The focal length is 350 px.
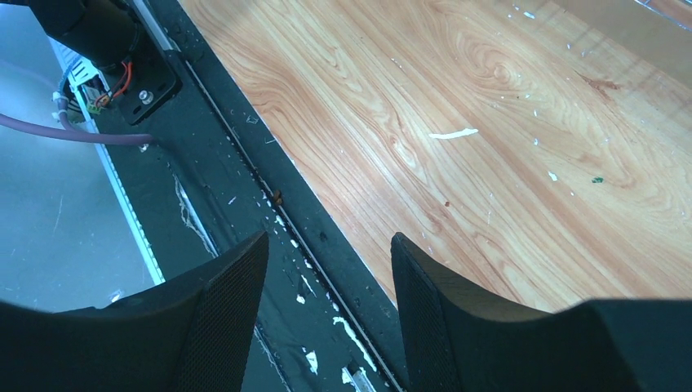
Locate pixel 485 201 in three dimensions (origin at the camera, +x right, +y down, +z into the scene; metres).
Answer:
(0.097, 0.005, 0.239)

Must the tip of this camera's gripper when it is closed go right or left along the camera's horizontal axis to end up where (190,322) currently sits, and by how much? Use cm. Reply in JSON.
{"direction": "left", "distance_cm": 2.6}

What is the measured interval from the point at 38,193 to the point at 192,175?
206 mm

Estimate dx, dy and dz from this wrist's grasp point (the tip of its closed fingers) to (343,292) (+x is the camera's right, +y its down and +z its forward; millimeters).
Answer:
(6, 53, 109)

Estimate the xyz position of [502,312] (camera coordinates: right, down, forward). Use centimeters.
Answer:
(3.0, 2.3, 6.7)

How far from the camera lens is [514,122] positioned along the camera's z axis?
24.5 centimetres

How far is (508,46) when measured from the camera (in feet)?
0.847

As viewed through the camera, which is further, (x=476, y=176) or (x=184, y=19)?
(x=184, y=19)

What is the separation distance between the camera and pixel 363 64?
29.3cm

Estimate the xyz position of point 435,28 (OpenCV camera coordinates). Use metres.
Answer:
(0.074, -0.133, 0.280)

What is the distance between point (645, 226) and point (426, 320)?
0.202 meters

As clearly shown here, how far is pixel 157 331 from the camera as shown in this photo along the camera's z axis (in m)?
0.061

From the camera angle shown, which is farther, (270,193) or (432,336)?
(270,193)

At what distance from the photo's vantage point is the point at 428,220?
0.248 meters

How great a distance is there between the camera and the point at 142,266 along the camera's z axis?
1.029 feet

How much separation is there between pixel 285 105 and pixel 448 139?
0.143 meters

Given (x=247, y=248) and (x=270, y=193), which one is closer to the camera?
(x=247, y=248)

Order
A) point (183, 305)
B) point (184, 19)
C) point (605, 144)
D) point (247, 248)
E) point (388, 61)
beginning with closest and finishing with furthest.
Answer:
1. point (183, 305)
2. point (247, 248)
3. point (605, 144)
4. point (388, 61)
5. point (184, 19)

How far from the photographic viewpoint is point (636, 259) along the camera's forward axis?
0.674 feet

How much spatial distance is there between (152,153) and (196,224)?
0.308 feet

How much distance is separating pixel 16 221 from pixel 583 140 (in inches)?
21.32

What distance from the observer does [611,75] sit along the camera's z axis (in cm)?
23.2

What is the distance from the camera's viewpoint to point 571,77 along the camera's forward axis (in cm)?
24.0

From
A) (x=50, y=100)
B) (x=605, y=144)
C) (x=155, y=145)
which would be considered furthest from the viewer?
(x=50, y=100)

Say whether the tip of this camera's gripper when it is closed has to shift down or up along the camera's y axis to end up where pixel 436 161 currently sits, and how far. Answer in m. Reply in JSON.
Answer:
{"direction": "up", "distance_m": 0.043}

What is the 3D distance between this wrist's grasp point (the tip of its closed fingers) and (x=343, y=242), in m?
0.119

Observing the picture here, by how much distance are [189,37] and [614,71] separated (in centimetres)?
38.0
